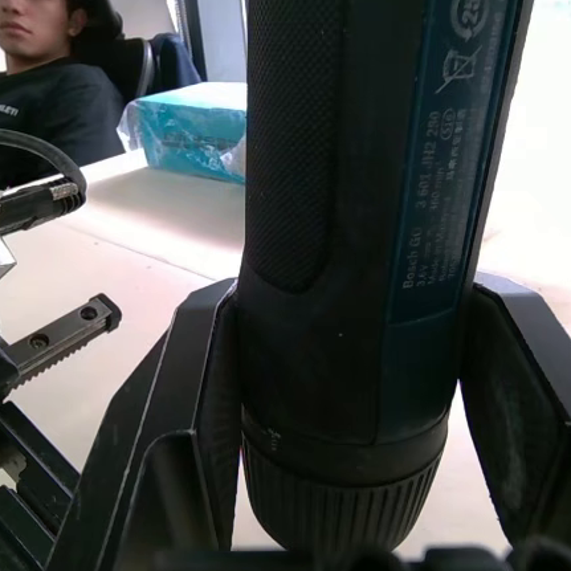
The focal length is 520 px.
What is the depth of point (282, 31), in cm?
6.1
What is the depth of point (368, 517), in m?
0.084
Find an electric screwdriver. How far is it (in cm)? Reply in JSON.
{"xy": [382, 57], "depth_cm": 5.7}
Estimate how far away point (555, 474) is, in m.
0.060
